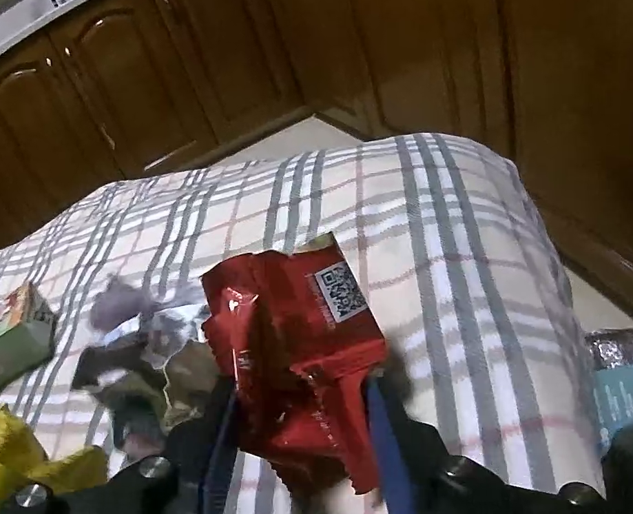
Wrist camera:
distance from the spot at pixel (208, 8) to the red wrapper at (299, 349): 123 centimetres
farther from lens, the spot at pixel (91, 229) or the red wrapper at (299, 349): the spot at pixel (91, 229)
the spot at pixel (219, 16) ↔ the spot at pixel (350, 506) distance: 127 centimetres
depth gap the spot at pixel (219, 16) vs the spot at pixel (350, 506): 96 centimetres
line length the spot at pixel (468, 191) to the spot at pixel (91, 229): 28 centimetres
